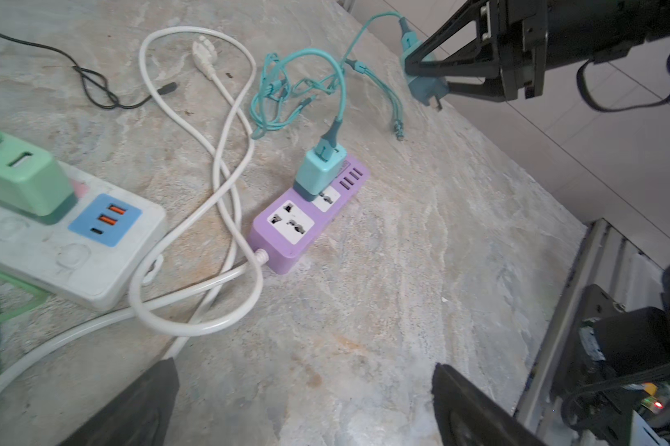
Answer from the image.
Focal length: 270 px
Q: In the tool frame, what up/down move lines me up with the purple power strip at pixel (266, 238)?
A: Down 3.5 centimetres.
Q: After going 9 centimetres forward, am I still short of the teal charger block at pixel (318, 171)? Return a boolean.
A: True
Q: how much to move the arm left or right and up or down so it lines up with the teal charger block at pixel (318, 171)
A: Right 1.5 centimetres, up 1.1 centimetres.
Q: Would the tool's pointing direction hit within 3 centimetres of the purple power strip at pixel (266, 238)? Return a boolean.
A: False
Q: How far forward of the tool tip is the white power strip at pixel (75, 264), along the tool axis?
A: 8.7 centimetres.
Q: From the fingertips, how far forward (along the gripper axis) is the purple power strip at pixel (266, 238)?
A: 14.2 centimetres.
